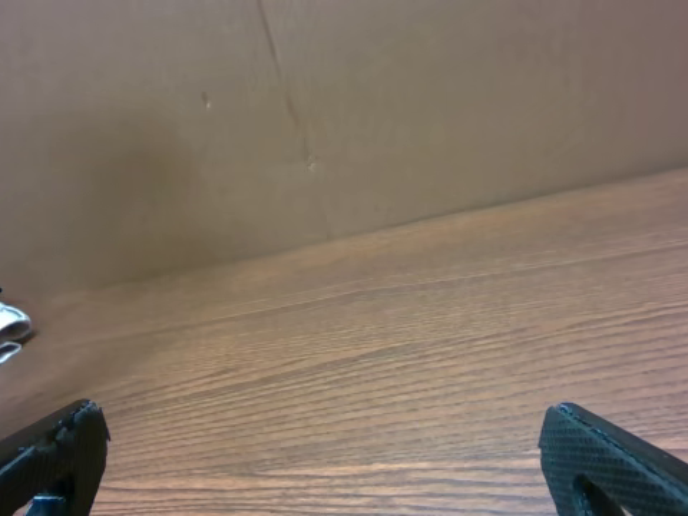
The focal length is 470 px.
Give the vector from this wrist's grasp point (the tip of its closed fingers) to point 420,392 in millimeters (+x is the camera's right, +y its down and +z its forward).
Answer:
(62, 67, 260)

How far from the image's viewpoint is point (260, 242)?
0.664 meters

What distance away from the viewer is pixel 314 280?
1.835ft

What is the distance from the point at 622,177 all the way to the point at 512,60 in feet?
0.671

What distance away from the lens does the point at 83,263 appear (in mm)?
705

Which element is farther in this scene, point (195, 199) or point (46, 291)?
point (46, 291)

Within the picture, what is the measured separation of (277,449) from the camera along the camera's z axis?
340 mm

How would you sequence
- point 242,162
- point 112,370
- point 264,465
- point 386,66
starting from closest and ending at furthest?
1. point 264,465
2. point 112,370
3. point 386,66
4. point 242,162

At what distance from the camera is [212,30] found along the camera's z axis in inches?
20.46

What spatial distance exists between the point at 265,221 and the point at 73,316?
0.316 metres

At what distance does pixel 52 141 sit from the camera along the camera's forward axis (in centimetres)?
60.1

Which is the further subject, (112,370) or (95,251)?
(95,251)

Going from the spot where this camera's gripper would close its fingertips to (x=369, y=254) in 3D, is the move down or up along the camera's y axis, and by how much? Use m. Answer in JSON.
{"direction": "up", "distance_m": 0.039}

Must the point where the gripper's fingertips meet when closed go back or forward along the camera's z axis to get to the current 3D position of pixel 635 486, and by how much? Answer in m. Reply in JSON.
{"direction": "back", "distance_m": 0.026}

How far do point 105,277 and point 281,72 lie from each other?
430 millimetres

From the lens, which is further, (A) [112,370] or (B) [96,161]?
(B) [96,161]

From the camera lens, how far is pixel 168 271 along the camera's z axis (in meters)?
0.702

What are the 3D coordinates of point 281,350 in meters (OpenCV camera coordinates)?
(-0.061, 0.090, 0.449)

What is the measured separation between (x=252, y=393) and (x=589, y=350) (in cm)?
27.0

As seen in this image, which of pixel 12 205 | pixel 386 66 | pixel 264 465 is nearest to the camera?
pixel 264 465

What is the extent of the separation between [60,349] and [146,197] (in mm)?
228

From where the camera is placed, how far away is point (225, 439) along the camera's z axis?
0.362m

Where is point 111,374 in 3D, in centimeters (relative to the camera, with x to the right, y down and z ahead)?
(-25.3, 12.7, 49.1)

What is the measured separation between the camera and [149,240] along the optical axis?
0.674 metres

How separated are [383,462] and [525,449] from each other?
3.49 inches

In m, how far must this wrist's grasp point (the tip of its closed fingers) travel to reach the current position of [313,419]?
0.278

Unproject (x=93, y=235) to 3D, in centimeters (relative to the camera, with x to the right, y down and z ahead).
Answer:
(-37.5, -3.3, 67.6)
